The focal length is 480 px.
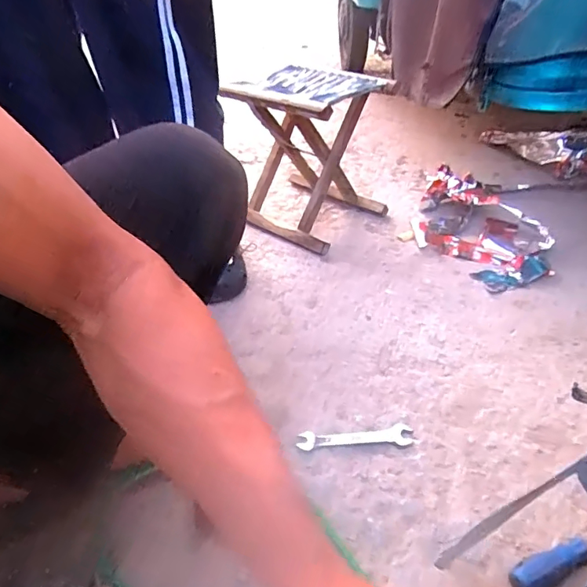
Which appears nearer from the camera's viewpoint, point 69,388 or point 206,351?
point 206,351

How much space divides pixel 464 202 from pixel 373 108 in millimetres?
862

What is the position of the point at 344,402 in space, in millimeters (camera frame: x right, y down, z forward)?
(75, 161, 716)

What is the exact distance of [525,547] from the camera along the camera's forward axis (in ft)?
1.778

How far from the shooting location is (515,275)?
3.106ft

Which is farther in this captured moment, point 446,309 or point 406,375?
point 446,309

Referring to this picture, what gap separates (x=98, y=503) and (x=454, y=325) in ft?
1.998

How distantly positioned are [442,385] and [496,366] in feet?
0.327

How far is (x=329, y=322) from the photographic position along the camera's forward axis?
0.861 metres

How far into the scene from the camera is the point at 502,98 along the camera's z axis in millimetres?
1117

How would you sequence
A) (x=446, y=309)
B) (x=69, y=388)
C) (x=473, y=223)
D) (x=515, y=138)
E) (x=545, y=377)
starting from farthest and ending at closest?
1. (x=515, y=138)
2. (x=473, y=223)
3. (x=446, y=309)
4. (x=545, y=377)
5. (x=69, y=388)

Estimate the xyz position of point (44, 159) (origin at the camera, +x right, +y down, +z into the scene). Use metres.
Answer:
(-0.138, -0.074, 0.269)

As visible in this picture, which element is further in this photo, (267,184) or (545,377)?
(267,184)

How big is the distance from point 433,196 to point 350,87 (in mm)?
352

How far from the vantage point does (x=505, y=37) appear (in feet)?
2.822

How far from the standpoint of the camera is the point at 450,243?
1.046 m

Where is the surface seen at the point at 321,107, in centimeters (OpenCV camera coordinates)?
(5.0, -33.2, 86.7)

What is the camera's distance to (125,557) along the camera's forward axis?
21.91 inches

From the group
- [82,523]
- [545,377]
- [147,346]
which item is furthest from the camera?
[545,377]

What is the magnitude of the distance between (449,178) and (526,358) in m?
0.541

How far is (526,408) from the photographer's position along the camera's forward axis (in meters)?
0.688

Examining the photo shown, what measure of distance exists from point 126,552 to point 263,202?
2.965 ft

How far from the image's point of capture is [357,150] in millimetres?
1551
